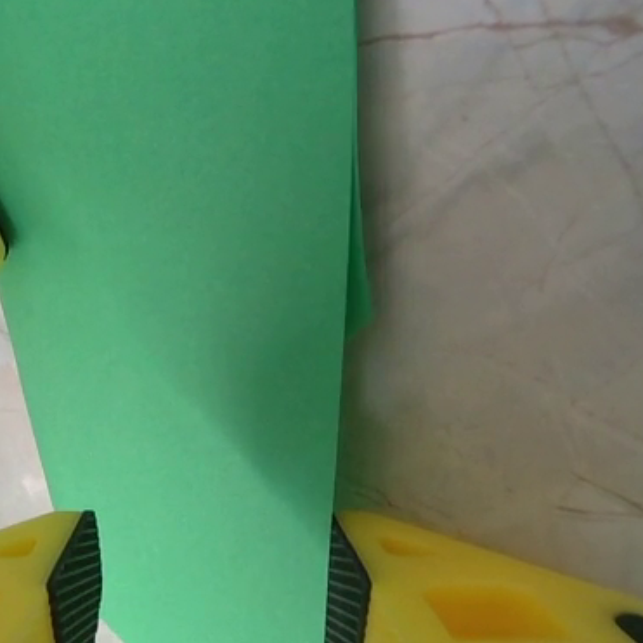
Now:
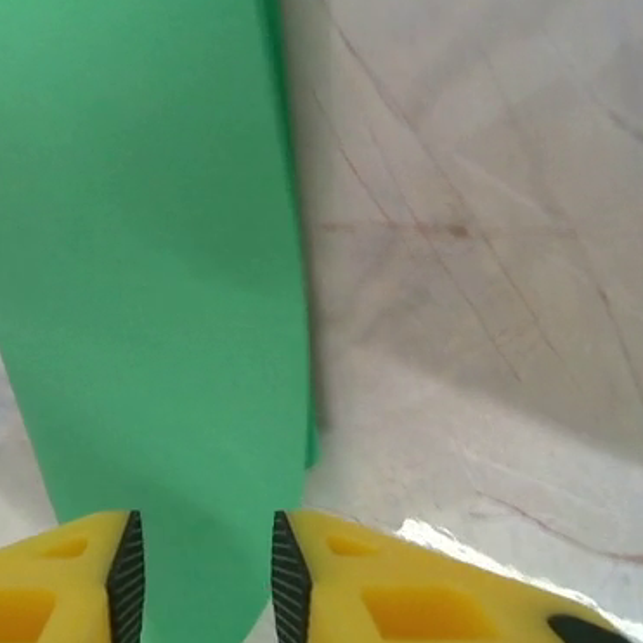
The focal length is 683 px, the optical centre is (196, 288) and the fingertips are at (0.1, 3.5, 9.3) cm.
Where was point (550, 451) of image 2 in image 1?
out of view
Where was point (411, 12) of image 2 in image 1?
out of view
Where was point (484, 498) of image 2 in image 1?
[587, 486]
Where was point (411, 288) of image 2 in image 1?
[519, 136]
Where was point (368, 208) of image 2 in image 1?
[466, 3]
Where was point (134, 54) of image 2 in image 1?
out of view
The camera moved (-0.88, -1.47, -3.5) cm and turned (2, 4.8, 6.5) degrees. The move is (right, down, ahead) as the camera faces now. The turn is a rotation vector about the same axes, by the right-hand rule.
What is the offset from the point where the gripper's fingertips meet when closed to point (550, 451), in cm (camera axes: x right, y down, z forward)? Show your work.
Match in image 1: out of view, so can't triangulate
Depth by eye ≈ 9.8 cm
Right of the camera = (x - centre x) × depth / focal length = (550 - 196) × 9.8 / 683 = 5.1 cm
Down from the camera = (y - centre y) × depth / focal length = (451 - 288) × 9.8 / 683 = 2.3 cm
From the fingertips = (right, down, depth) - fingertips = (5.1, 2.3, 9.8) - (0.1, 3.5, 9.3) = (5.0, -1.2, 0.5) cm
Between the fingers? maybe
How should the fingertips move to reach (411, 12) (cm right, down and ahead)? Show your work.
Match in image 1: out of view, so can't triangulate
Depth by eye ≈ 8.4 cm
Right of the camera = (x - centre x) × depth / focal length = (411 - 196) × 8.4 / 683 = 2.6 cm
Down from the camera = (y - centre y) × depth / focal length = (12 - 288) × 8.4 / 683 = -3.4 cm
From the fingertips = (right, down, depth) - fingertips = (2.6, -3.4, 8.4) - (0.1, 3.5, 9.3) = (2.5, -6.9, -0.9) cm
Between the fingers? no
